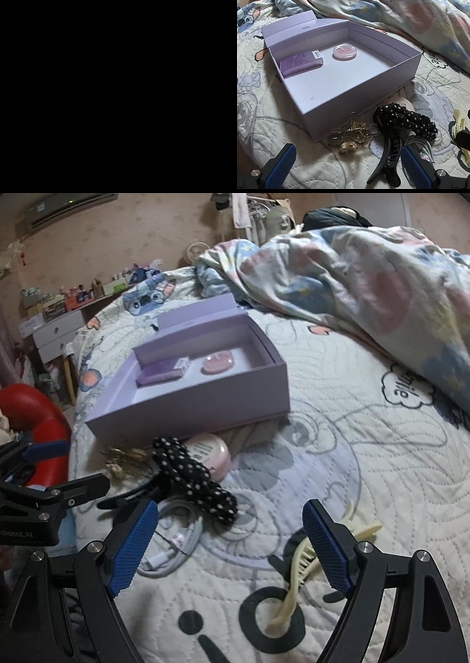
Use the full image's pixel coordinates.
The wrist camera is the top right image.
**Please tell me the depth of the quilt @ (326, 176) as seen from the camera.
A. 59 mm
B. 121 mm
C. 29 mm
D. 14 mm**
B.

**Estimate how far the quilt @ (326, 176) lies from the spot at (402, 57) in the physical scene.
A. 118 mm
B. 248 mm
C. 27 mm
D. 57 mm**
B.

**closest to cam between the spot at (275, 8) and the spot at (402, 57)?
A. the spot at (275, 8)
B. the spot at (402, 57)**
B.

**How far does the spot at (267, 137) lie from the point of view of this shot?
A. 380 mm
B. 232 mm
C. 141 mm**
C.

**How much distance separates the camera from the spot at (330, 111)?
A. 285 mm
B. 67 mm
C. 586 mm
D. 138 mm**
D.

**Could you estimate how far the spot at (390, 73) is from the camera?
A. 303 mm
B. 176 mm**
B.

